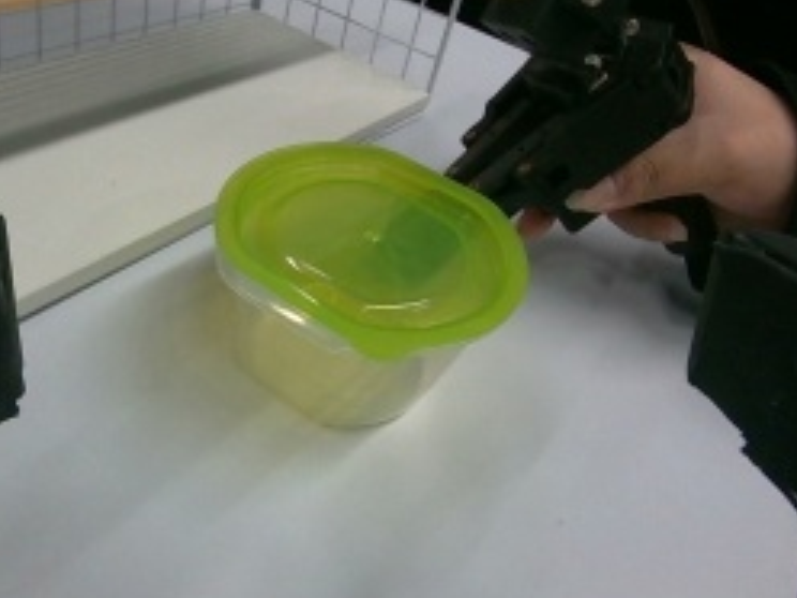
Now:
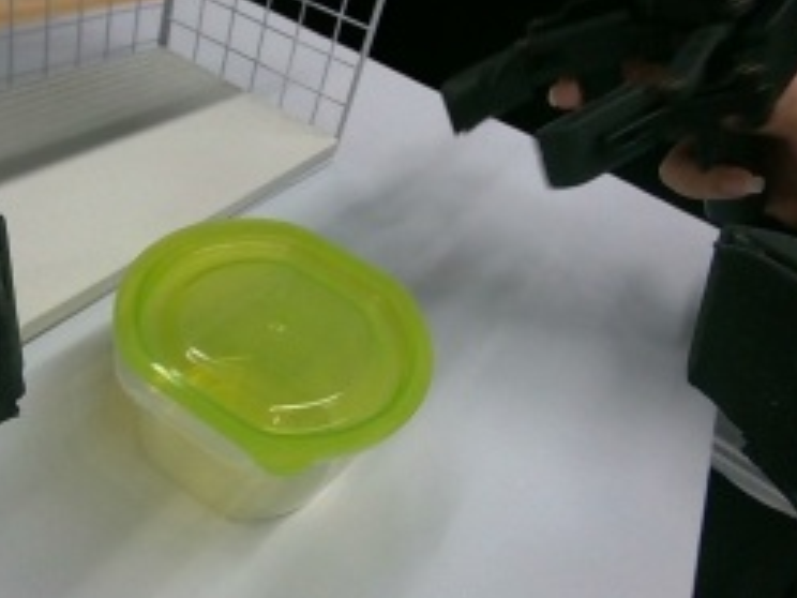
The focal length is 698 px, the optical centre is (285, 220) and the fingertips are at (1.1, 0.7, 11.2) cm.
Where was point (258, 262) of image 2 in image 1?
[350, 182]
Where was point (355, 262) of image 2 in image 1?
[444, 184]
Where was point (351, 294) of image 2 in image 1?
[443, 211]
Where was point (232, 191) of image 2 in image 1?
[324, 137]
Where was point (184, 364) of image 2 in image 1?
[285, 265]
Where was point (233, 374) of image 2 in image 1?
[331, 276]
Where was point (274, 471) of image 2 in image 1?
[375, 357]
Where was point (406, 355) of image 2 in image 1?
[499, 264]
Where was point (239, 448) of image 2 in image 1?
[339, 336]
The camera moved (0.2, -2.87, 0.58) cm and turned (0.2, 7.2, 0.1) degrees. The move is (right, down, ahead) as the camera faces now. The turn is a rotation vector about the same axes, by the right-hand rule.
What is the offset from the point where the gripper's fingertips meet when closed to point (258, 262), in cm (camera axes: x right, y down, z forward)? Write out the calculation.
Same point in image 1: (350, 182)
Lens distortion: small
With the camera's turn undone = (350, 182) rotated by (-0.2, -7.2, -0.1) degrees = (262, 185)
Shift in y = 185 - 262 = -77 px
Pixels from centre = 185 - 220 = -35 px
Depth = (focal length * move down - pixels from centre * move ahead) / shift = (698 * (-2.87) - (-35) * 0.58) / (-77) = (-2003.26 - (-20.3)) / (-77) = -1982.96 / (-77) = 25.8 cm
Right of the camera = (x - centre x) * depth / focal length = (258 - 285) * 25.8 / 698 = -1.0 cm
Down from the camera = (y - centre y) * depth / focal length = (262 - 220) * 25.8 / 698 = 1.6 cm
Offset = (right, down, depth) - fingertips = (-1.0, 1.6, 25.8) - (1.1, 0.7, 11.2) = (-2.1, 0.9, 14.6) cm
Would closing now pinch that exact spot? no
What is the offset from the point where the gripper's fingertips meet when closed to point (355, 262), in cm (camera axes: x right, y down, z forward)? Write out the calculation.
Same point in image 1: (444, 184)
Lens distortion: small
With the camera's turn undone = (444, 184) rotated by (-0.2, -7.2, -0.1) degrees = (354, 187)
Shift in y = 187 - 262 = -75 px
Pixels from centre = 187 - 220 = -33 px
Depth = (focal length * move down - pixels from centre * move ahead) / shift = (698 * (-2.87) - (-33) * 0.58) / (-75) = (-2003.26 - (-19.14)) / (-75) = -1984.12 / (-75) = 26.5 cm
Right of the camera = (x - centre x) * depth / focal length = (355 - 285) * 26.5 / 698 = 2.7 cm
Down from the camera = (y - centre y) * depth / focal length = (262 - 220) * 26.5 / 698 = 1.6 cm
Offset = (right, down, depth) - fingertips = (2.7, 1.6, 26.5) - (1.1, 0.7, 11.2) = (1.6, 0.9, 15.3) cm
Would closing now pinch that exact spot? no
